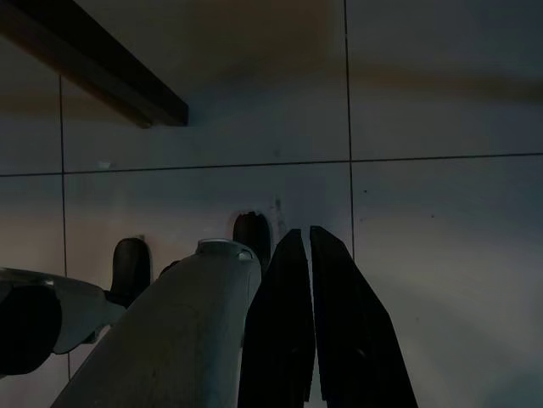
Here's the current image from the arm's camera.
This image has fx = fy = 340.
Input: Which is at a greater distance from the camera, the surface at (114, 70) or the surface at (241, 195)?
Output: surface at (241, 195)
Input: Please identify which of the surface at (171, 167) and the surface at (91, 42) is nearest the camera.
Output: surface at (91, 42)
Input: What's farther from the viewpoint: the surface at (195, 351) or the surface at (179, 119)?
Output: surface at (179, 119)
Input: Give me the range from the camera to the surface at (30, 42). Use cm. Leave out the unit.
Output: 32.9
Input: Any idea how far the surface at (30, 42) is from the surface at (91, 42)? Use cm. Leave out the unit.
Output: 5.7
